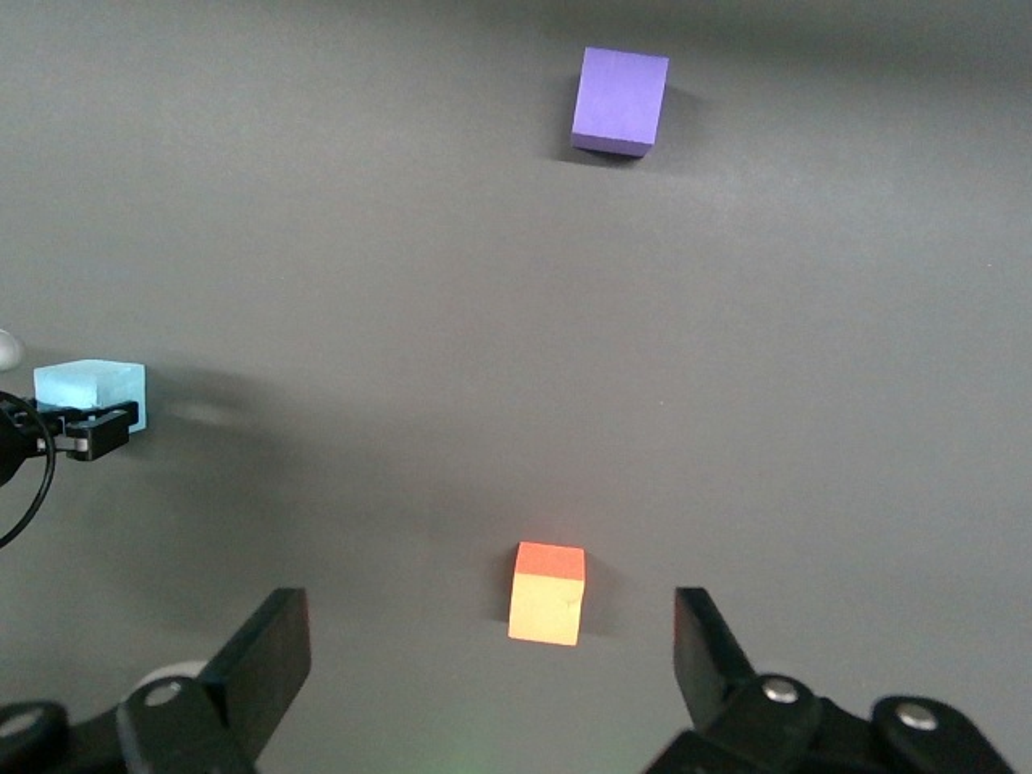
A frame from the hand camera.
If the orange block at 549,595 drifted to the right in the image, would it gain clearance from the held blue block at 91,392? yes
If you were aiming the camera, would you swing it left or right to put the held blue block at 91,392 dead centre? left
